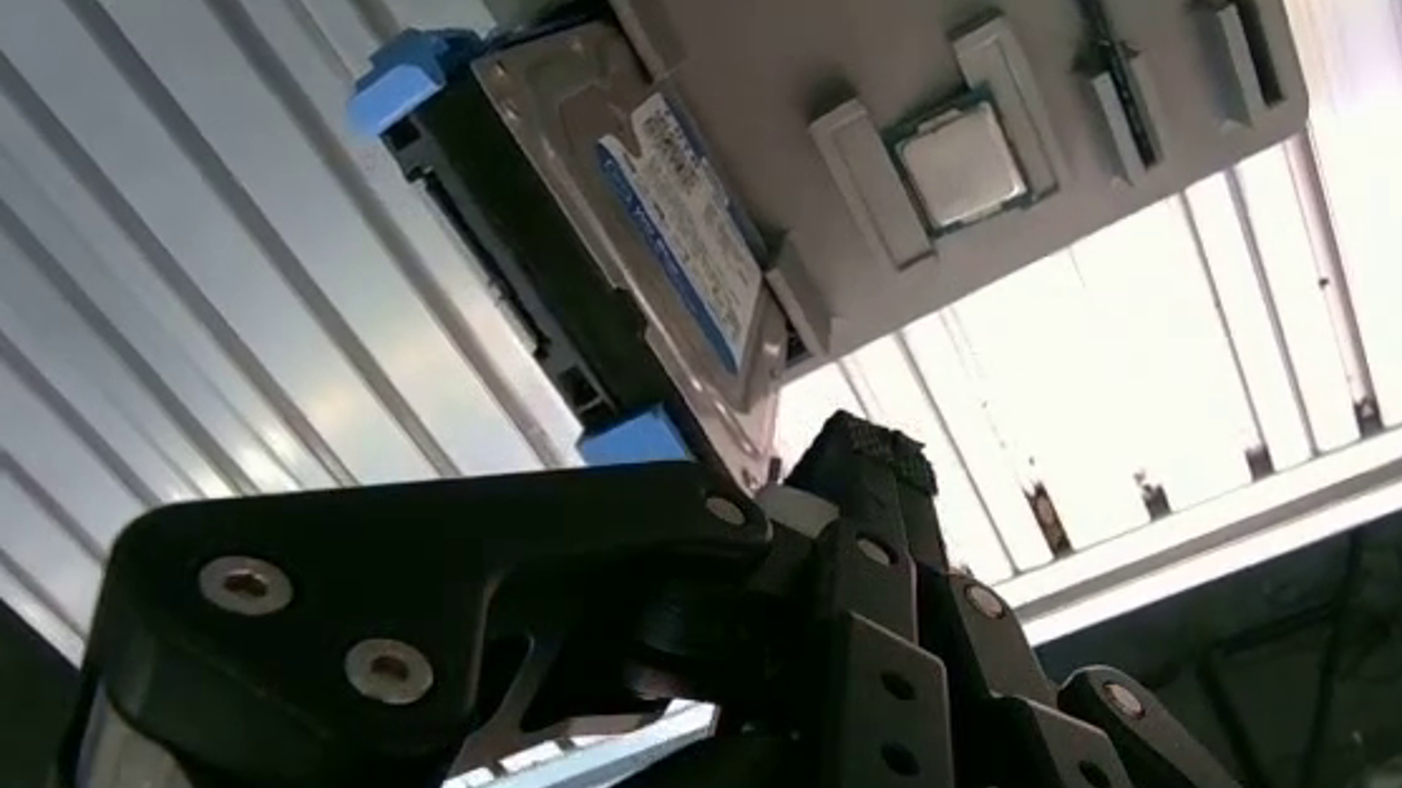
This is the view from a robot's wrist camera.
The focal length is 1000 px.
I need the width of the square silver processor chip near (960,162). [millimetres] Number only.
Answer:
31
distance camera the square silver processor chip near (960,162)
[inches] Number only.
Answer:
12.0
